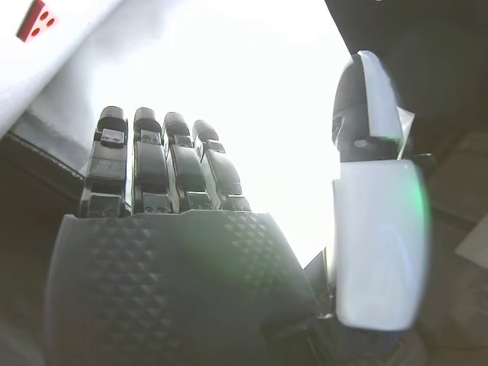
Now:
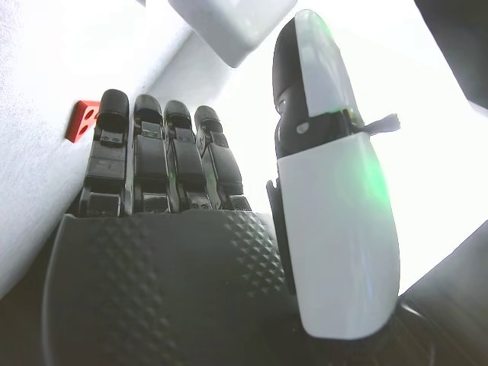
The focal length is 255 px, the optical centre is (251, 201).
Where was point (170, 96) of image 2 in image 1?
[113, 43]
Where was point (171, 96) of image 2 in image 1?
[114, 43]
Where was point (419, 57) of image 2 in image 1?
[327, 40]
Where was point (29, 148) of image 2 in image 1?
out of view
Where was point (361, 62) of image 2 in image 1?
[283, 36]
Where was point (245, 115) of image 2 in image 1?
[185, 70]
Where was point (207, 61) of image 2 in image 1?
[150, 14]
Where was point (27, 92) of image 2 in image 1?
out of view
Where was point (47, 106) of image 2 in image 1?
out of view
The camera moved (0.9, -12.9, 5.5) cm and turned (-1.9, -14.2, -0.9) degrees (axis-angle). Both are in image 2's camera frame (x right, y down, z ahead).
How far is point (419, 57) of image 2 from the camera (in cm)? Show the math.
In image 1: (327, 40)
Lens distortion: too large to triangulate
Depth by eye ≈ 47.1 cm
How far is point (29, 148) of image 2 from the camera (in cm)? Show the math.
In image 1: out of view, so can't triangulate
Depth by eye ≈ 20.5 cm
